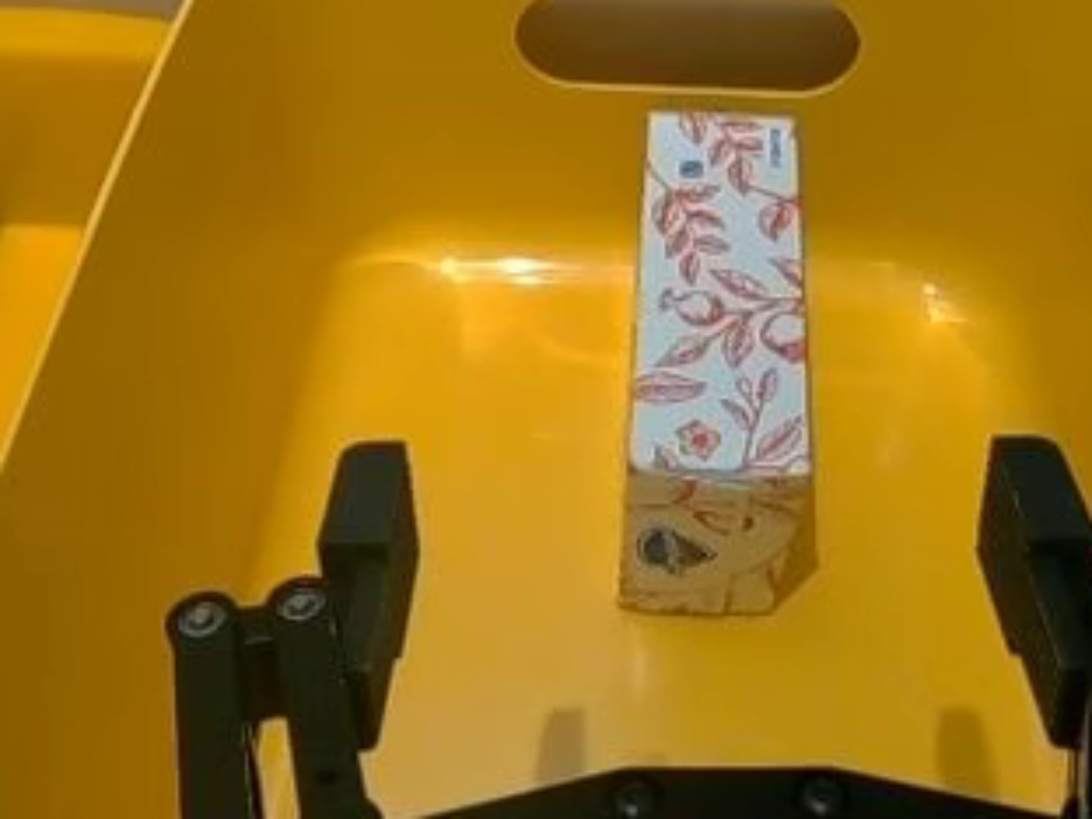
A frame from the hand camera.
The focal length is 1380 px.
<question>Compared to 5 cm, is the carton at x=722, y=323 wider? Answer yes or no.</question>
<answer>no</answer>
